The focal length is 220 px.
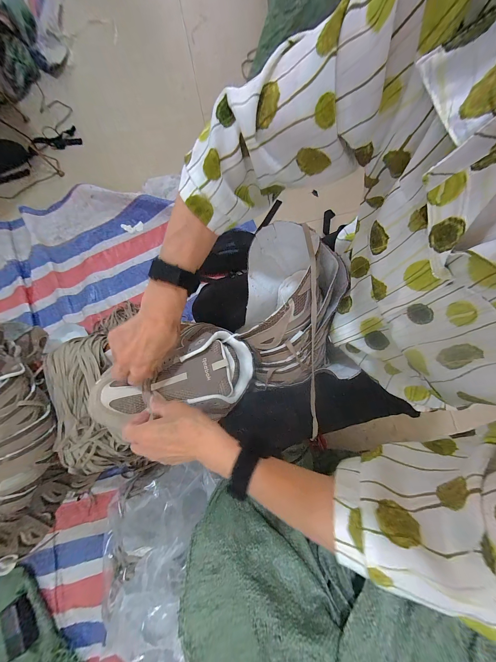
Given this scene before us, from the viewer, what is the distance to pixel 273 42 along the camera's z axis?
2.423ft

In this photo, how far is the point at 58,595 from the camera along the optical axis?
2.292ft

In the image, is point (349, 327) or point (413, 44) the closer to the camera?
point (413, 44)

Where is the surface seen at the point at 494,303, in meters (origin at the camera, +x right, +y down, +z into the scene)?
(0.201, -0.023, 0.182)

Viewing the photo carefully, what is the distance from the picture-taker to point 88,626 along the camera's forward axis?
2.242 ft

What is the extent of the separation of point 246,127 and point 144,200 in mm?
809

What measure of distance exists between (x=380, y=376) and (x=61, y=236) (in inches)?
47.36

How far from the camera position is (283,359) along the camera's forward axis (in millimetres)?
355

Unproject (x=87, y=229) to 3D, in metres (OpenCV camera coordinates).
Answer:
(-0.655, -0.414, 0.912)

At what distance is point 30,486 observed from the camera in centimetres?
41.1

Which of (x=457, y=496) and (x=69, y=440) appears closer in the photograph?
(x=457, y=496)

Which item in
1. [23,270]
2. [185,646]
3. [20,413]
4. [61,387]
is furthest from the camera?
[23,270]

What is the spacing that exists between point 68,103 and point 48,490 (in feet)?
4.893

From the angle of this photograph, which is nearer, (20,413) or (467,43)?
(467,43)

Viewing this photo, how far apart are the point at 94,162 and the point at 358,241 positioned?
1280 millimetres

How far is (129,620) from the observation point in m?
0.355

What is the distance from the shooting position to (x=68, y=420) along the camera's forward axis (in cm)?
44.6

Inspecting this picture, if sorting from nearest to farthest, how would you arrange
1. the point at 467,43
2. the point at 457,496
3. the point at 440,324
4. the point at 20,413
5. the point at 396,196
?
the point at 467,43, the point at 457,496, the point at 396,196, the point at 440,324, the point at 20,413

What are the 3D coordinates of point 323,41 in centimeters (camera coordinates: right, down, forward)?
(5.3, -20.3, 15.7)

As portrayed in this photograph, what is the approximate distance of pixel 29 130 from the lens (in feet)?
3.164

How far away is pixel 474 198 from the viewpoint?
154 mm

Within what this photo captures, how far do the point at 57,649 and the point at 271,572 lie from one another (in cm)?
88.7

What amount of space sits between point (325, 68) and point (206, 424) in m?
0.325
